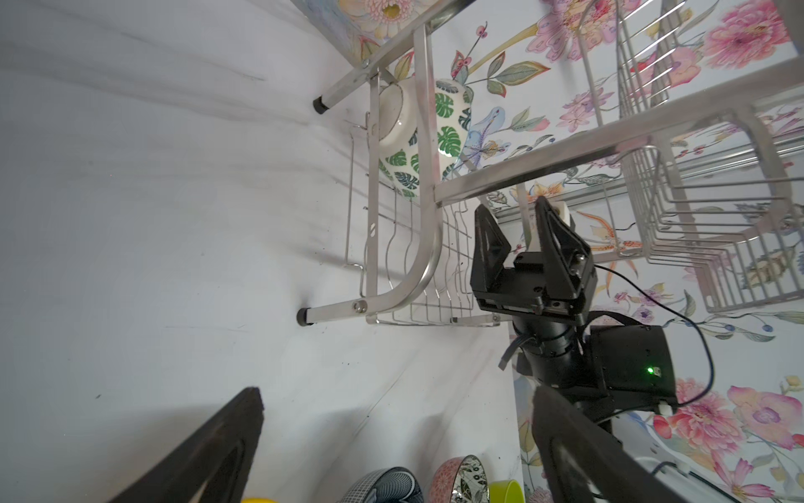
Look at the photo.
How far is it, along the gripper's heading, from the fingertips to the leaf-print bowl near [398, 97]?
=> approx. 23.4 centimeters
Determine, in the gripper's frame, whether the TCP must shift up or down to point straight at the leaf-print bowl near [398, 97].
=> up
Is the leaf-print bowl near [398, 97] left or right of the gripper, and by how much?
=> 0.4 centimeters to the right
